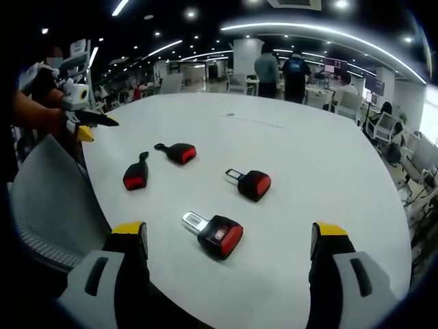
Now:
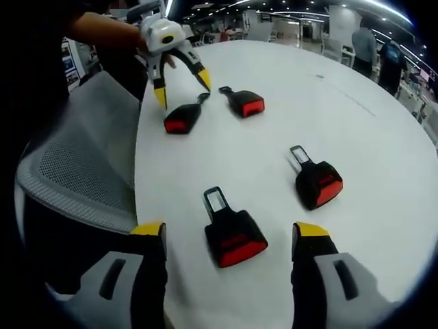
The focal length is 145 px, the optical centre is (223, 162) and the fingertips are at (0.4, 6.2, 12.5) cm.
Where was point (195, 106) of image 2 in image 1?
[142, 164]
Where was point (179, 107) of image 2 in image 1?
[129, 167]
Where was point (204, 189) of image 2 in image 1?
[179, 218]
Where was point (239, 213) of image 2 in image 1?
[214, 217]
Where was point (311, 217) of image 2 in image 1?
[259, 205]
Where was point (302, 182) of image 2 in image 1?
[242, 187]
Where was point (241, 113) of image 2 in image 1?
[181, 161]
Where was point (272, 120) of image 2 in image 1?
[205, 160]
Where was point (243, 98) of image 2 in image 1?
[180, 149]
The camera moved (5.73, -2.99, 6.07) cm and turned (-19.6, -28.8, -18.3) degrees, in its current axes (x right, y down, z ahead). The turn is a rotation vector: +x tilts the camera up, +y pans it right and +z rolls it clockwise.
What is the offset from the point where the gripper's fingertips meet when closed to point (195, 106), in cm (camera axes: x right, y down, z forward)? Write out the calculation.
Same point in image 1: (142, 164)
Lens distortion: too large to triangulate
Depth by eye: about 27.2 cm
Right of the camera: about -5.6 cm
Down from the camera: about -11.2 cm
Offset = (right, down, depth) - fingertips = (-5.6, -11.2, 27.2) - (0.4, 6.2, 12.5) = (-6.0, -17.4, 14.7) cm
If I closed now, would that point be between the fingertips? no
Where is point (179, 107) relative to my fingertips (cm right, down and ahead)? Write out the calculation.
Same point in image 1: (129, 167)
Lens distortion: too large to triangulate
Depth by eye: about 27.9 cm
Right of the camera: about -9.1 cm
Down from the camera: about -11.6 cm
Offset = (right, down, depth) - fingertips = (-9.1, -11.6, 27.9) - (0.4, 6.2, 12.5) = (-9.5, -17.8, 15.4) cm
If I closed now, would that point be between the fingertips? no
